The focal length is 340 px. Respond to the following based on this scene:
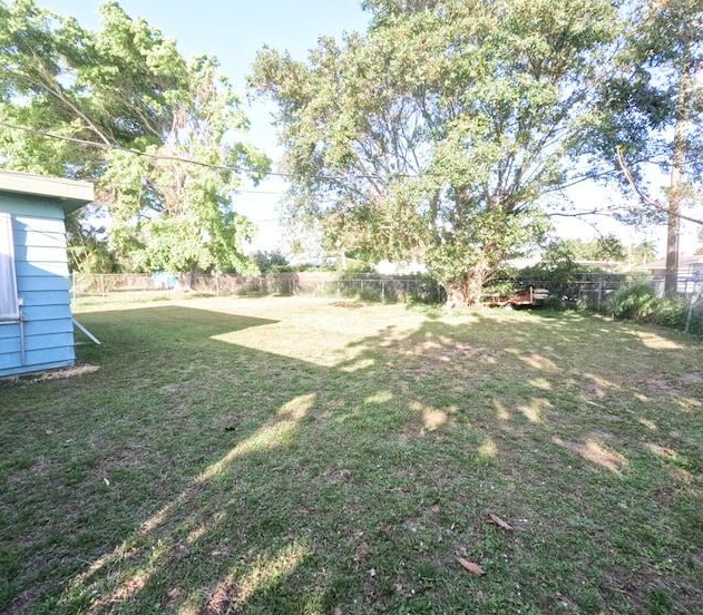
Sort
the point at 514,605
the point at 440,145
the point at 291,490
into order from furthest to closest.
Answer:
the point at 440,145 → the point at 291,490 → the point at 514,605

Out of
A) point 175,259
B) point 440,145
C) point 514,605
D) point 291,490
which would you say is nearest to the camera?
point 514,605

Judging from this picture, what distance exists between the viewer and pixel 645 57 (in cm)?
695

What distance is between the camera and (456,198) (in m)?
10.4

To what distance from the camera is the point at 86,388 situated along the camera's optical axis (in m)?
3.95

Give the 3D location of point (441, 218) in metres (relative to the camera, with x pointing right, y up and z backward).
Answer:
(2.89, 2.83, -10.89)

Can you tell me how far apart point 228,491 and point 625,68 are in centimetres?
1149

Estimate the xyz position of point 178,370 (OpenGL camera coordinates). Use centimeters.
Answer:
(-235, -86, -466)

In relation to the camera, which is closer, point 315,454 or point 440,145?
point 315,454

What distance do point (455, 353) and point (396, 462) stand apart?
3.55 meters

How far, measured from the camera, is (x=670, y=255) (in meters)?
11.0

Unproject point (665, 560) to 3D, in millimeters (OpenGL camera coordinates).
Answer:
(1491, -1203, -1611)

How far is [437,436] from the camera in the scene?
9.27 ft

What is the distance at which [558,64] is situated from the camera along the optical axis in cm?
852

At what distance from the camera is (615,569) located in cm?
156

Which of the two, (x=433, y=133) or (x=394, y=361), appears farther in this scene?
(x=433, y=133)

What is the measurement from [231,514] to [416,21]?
1058 centimetres

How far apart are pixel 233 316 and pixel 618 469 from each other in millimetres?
9991

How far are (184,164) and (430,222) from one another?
1190cm

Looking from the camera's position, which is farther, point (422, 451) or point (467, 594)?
point (422, 451)

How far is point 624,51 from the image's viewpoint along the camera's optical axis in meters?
7.82

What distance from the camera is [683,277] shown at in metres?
8.76

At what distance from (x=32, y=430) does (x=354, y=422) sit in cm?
275
